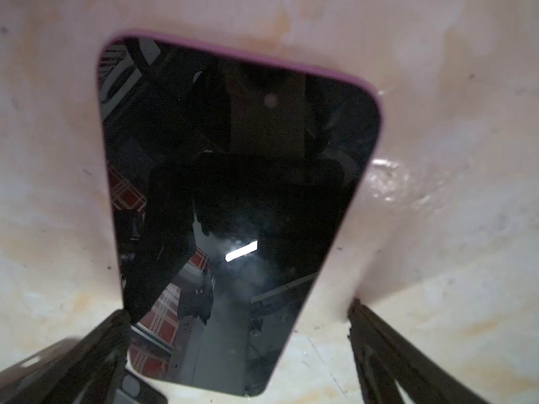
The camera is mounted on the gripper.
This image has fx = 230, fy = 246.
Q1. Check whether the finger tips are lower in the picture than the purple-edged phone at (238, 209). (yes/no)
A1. yes

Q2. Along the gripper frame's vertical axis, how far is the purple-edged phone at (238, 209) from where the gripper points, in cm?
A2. up 4.7 cm

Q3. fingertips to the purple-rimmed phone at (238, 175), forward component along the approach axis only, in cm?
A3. 0.8 cm

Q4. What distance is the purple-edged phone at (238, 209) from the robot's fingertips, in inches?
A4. 1.9 in

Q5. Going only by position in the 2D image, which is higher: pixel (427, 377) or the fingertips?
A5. the fingertips

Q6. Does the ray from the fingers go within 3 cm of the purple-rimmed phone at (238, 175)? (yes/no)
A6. no

